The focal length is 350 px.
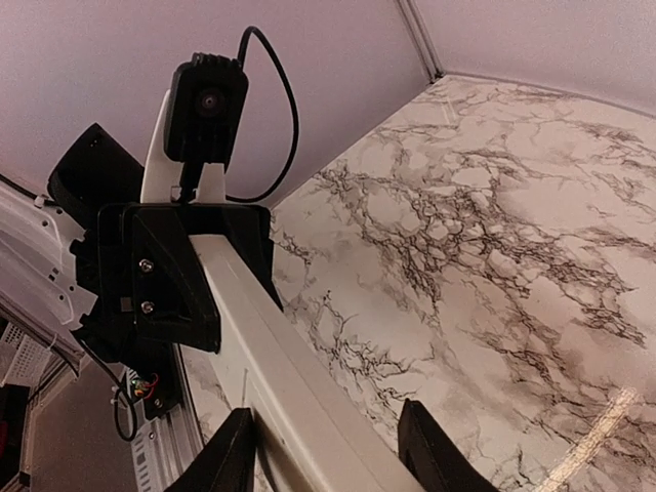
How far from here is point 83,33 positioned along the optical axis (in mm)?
413

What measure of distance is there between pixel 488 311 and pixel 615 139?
29.9 cm

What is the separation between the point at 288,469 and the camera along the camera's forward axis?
7.3 centimetres

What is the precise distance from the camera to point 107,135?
8.27 inches

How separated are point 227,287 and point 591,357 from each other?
0.281 m

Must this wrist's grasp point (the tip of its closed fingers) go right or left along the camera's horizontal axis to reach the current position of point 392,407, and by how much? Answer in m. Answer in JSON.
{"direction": "right", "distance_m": 0.061}

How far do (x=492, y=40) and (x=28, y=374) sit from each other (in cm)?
130.2

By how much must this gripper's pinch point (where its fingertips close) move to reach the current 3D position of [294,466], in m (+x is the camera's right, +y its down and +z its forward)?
(-0.008, 0.000, -0.024)

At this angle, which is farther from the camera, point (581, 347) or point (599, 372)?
point (581, 347)

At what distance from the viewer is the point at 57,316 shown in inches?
13.66

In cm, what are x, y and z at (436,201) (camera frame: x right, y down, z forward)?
(14.7, -5.3, 42.9)

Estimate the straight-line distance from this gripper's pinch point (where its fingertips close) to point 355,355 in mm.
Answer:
256

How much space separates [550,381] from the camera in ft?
0.742

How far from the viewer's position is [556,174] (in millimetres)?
352

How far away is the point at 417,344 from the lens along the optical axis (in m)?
0.314

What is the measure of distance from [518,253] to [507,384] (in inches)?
5.39

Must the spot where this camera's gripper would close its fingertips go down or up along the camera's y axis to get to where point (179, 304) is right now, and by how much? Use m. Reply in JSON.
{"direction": "up", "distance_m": 0.021}

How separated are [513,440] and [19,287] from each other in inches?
31.44

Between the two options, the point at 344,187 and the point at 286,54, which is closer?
the point at 344,187

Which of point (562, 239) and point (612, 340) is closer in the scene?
point (612, 340)

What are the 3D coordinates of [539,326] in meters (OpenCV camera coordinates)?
(0.191, 0.072, 0.261)

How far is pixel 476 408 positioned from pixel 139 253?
0.265m

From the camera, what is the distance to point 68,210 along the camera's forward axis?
0.220 m

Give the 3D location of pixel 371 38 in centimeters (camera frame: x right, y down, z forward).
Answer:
(10.8, -42.6, 64.6)

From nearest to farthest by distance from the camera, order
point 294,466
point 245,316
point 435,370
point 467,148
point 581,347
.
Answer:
point 294,466, point 245,316, point 581,347, point 435,370, point 467,148

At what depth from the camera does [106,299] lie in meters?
0.169

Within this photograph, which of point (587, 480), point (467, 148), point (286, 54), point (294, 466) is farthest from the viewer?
point (286, 54)
